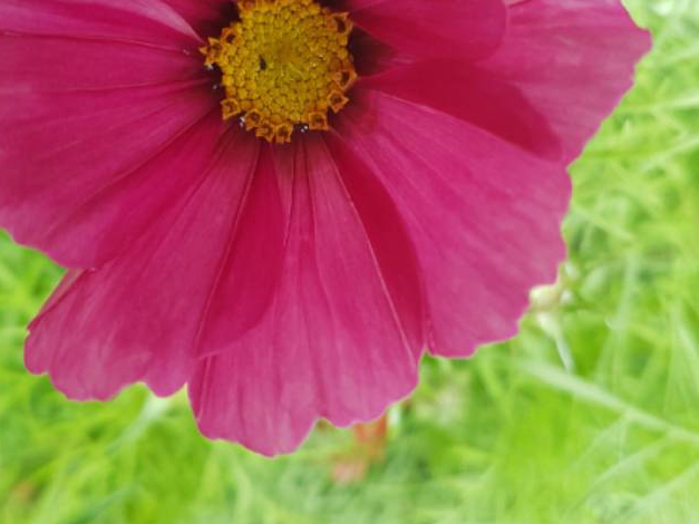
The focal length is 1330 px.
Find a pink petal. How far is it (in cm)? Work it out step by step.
Position in the image: (322, 314)
Endpoints: (271, 453), (371, 174)
Size in pixels = √((371 − 271)² + (453 − 174)²) = 296 px
True size ≈ 3.0 cm
Depth = focal length × true size ÷ size in pixels = 1330 × 3.0 ÷ 296 = 13.5 cm
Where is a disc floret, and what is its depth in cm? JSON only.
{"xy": [282, 62], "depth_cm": 14.1}
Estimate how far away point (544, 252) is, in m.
0.127
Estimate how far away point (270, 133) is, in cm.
14.4
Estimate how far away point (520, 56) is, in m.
0.125
